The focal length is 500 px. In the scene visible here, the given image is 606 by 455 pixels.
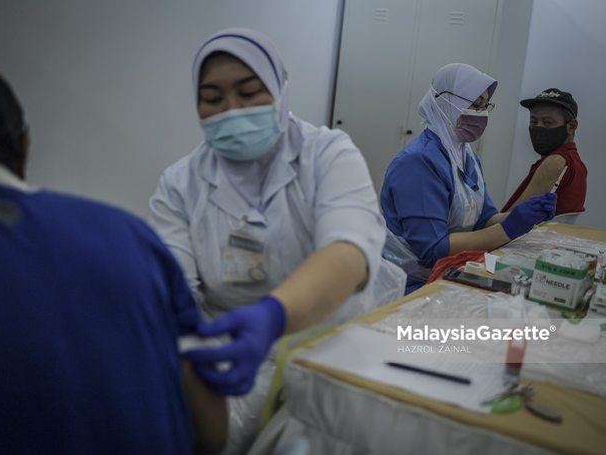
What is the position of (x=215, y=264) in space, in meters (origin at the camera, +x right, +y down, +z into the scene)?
(-0.21, 0.09, 1.20)

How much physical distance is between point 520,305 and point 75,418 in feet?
3.39

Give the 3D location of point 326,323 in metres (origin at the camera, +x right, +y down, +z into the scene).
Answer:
(0.06, 0.23, 1.23)

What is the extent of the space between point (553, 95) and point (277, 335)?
2571mm

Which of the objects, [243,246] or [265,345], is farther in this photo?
[243,246]

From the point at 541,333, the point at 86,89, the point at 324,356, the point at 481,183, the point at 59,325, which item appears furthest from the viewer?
the point at 481,183

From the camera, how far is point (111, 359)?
60 cm

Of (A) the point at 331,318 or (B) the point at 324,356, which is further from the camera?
(A) the point at 331,318

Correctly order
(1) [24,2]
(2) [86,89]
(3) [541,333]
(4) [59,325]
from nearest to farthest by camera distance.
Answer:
(4) [59,325]
(3) [541,333]
(1) [24,2]
(2) [86,89]

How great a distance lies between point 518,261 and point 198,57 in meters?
1.14

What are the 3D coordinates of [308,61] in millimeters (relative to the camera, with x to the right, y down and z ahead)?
(38, -1284, 3887)

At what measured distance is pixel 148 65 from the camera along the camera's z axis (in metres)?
2.31

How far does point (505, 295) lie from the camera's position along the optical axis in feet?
4.55

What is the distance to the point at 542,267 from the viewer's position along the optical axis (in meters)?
1.37

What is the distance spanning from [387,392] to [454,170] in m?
1.44

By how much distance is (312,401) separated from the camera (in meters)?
0.88

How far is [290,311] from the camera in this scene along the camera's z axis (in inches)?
34.0

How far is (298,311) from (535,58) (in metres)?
4.15

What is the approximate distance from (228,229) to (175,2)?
1.70m

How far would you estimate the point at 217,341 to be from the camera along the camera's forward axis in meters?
1.09

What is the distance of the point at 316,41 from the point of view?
13.0ft

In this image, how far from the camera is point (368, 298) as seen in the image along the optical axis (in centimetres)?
137

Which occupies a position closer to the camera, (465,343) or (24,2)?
(465,343)
